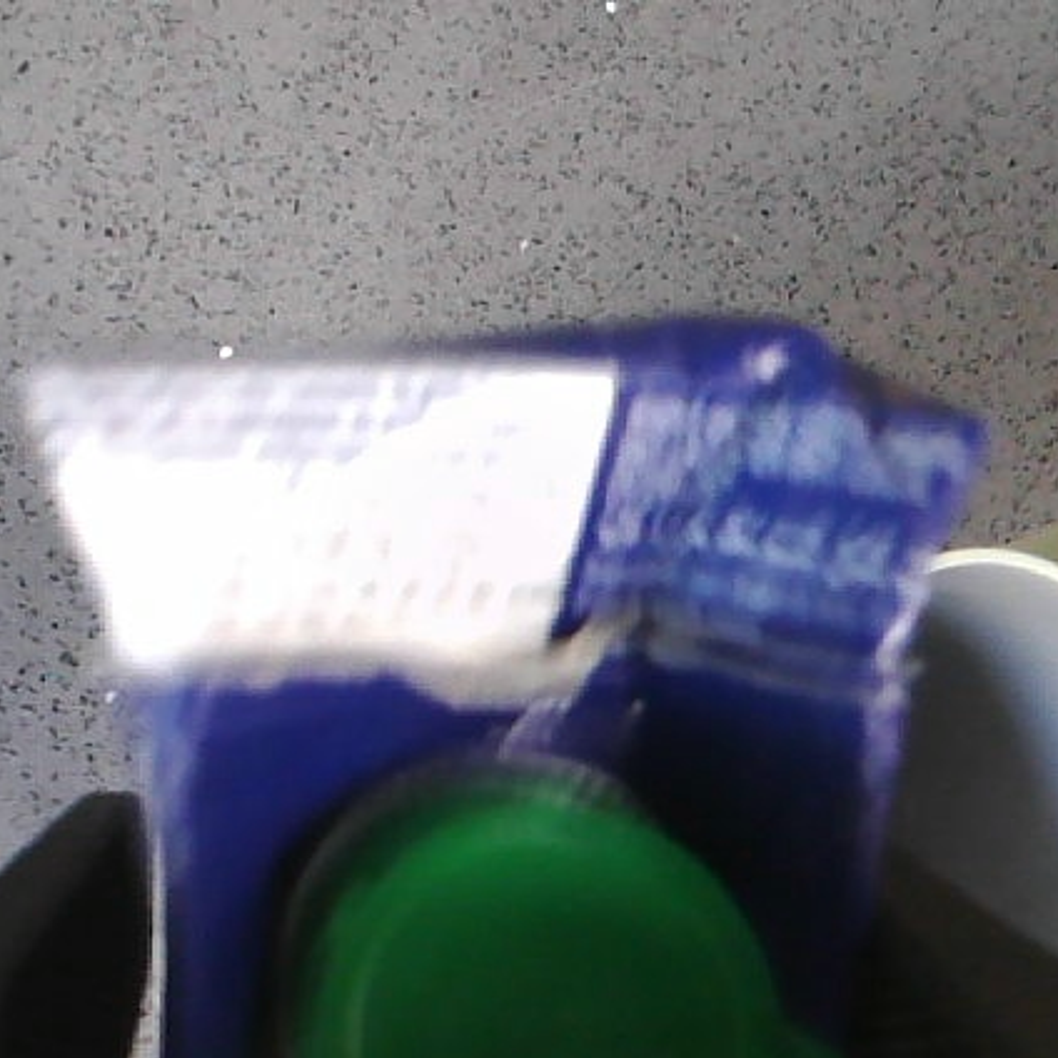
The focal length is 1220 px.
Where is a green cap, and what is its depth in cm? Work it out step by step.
Position in the image: (535, 1011)
Endpoints: (288, 980), (769, 980)
Apparent size = 769 − 288 = 481 px
Real size ≈ 3.4 cm
Distance from the camera = focal length × real size ÷ apparent size = 1220 × 3.4 ÷ 481 = 8.6 cm
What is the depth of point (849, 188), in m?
0.352
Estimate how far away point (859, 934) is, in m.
0.092
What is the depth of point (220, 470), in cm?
10.0
